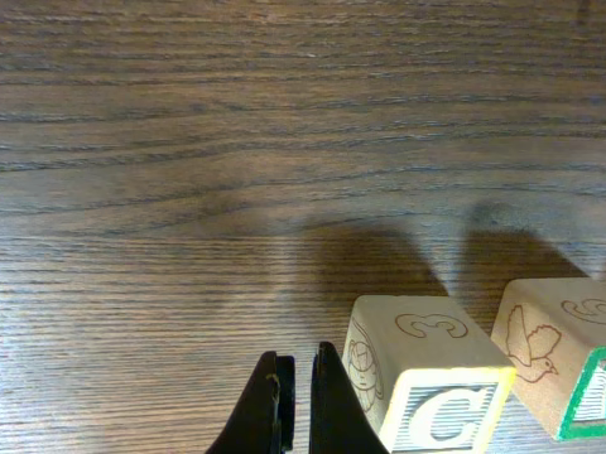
In this image, the depth of point 362,356 is roughly 10.3 centimeters.
Seen from the camera, point 28,90 lies at a depth of 8.0 centimeters.
Along the camera's viewing axis, point 365,370 is 10.2 centimeters out.
Point 494,130 lies at a distance from point 601,85 of about 2.9 centimeters.
